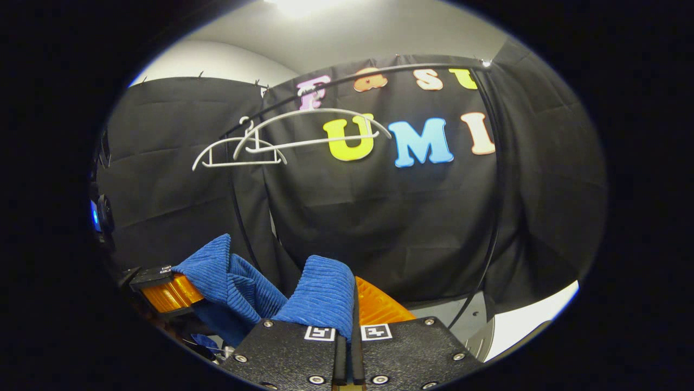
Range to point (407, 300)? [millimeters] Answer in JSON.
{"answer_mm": 942}

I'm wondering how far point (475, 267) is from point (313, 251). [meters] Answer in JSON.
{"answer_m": 1.081}

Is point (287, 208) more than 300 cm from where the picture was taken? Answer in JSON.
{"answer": false}

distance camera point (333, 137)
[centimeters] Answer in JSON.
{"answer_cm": 100.4}

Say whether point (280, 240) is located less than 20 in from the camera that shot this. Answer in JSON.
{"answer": false}

